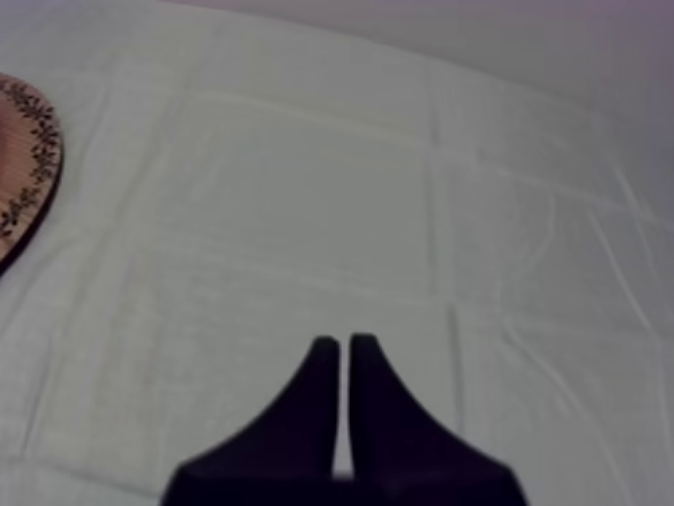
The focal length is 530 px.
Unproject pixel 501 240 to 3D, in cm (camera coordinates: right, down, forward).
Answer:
(13.3, -1.0, 41.2)

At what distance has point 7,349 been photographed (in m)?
0.260

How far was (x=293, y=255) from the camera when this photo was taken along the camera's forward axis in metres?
0.356

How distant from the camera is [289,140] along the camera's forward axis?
44.1 centimetres

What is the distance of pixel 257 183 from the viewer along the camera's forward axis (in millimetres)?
397

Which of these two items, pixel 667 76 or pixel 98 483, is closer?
pixel 98 483

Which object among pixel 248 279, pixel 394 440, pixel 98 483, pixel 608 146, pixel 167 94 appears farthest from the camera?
pixel 608 146

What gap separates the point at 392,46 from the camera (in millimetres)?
606

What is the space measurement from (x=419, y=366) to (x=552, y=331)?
11.4cm

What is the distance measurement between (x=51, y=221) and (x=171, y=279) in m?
0.106

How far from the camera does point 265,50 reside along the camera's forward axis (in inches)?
21.25

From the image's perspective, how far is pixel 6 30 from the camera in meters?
0.490

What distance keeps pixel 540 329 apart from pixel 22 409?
341 millimetres

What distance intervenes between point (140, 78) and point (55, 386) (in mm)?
321

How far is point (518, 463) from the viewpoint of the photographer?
280 millimetres

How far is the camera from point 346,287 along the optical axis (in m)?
0.345

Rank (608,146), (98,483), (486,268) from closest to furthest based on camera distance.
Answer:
(98,483), (486,268), (608,146)

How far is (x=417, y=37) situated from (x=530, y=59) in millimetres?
148

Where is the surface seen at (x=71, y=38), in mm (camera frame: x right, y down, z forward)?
(-300, -239, 497)

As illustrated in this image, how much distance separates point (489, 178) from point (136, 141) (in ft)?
1.028

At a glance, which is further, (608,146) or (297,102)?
(608,146)

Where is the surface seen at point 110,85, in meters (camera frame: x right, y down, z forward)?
(-0.216, -0.159, 0.447)

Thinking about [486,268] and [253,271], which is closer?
[253,271]
